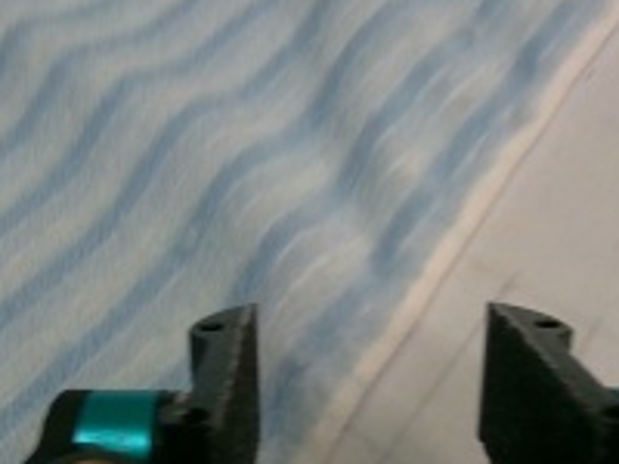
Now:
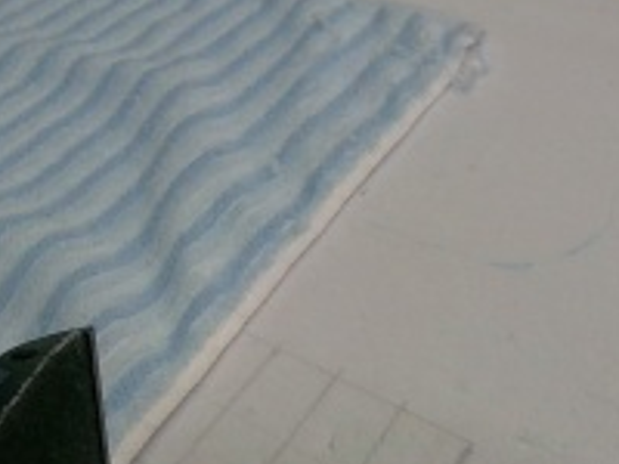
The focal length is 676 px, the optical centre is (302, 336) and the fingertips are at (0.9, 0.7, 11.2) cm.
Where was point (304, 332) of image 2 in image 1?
[542, 261]
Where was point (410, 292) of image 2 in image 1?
out of view
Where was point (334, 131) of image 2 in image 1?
out of view
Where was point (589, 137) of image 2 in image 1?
out of view
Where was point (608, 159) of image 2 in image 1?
out of view
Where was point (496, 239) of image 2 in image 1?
out of view
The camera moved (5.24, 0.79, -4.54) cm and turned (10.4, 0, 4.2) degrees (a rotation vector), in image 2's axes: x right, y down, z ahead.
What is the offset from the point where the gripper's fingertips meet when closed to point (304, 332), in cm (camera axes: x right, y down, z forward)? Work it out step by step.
Match in image 1: (542, 261)
Lens distortion: small
With the camera's turn undone = (542, 261) rotated by (-10.4, 0, -4.2) degrees = (539, 367)
Parallax in x = 539 - 304 = 235 px
Pixels from centre = 539 - 302 = 237 px
Depth = (focal length * move right - pixels from centre * move ahead) / parallax = (676 * 5.24 - 237 * (-4.54)) / 235 = (3542.24 - (-1075.98)) / 235 = 4618.22 / 235 = 19.7 cm
Right of the camera = (x - centre x) * depth / focal length = (304 - 302) * 19.7 / 676 = 0.1 cm
Down from the camera = (y - centre y) * depth / focal length = (332 - 336) * 19.7 / 676 = -0.1 cm
Offset = (right, down, depth) - fingertips = (0.1, -0.1, 19.7) - (0.9, 0.7, 11.2) = (-0.8, -0.8, 8.5) cm
Is that point where the fingertips would close? no
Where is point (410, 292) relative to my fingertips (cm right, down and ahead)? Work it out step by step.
Match in image 1: out of view, so can't triangulate
Estimated depth ~ 20.1 cm
Right of the camera = (x - centre x) * depth / focal length = (410 - 302) * 20.1 / 676 = 3.2 cm
Down from the camera = (y - centre y) * depth / focal length = (292 - 336) * 20.1 / 676 = -1.3 cm
Offset = (right, down, depth) - fingertips = (3.2, -1.3, 20.1) - (0.9, 0.7, 11.2) = (2.3, -2.0, 8.9) cm
Is that point where the fingertips would close? no
